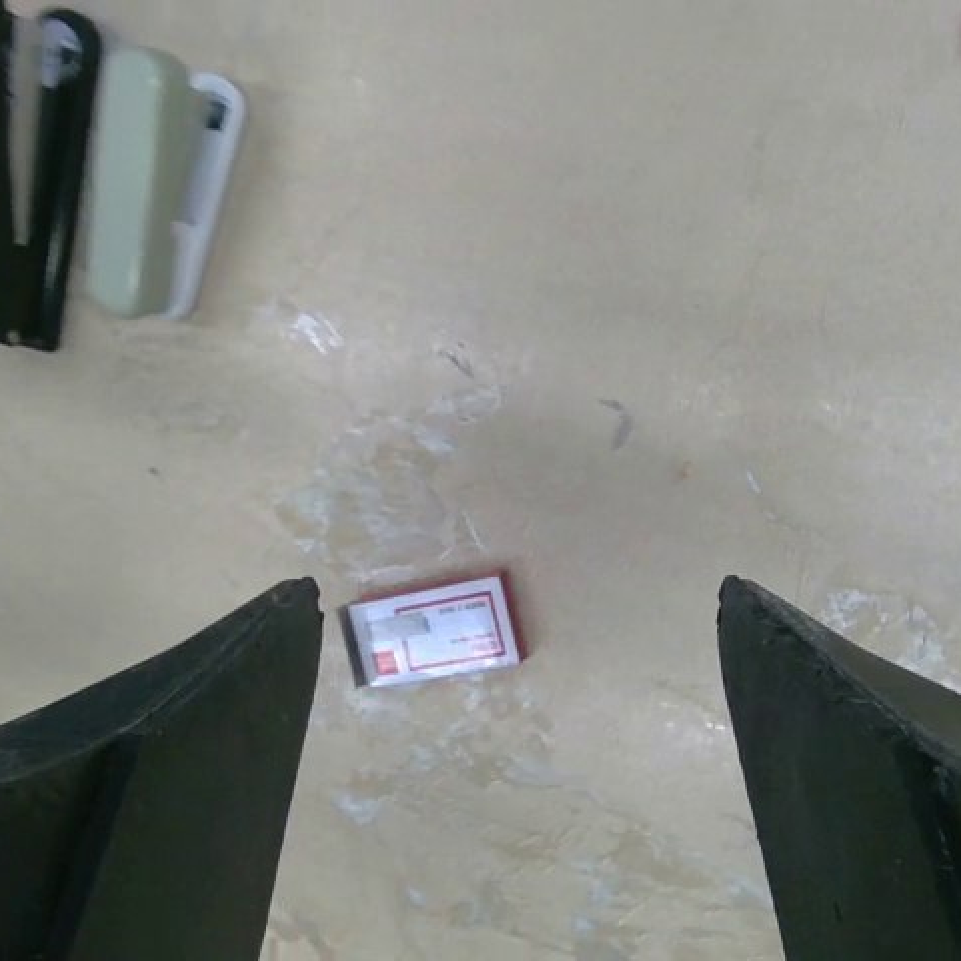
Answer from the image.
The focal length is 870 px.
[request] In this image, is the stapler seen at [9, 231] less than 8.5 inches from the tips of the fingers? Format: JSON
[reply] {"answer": false}
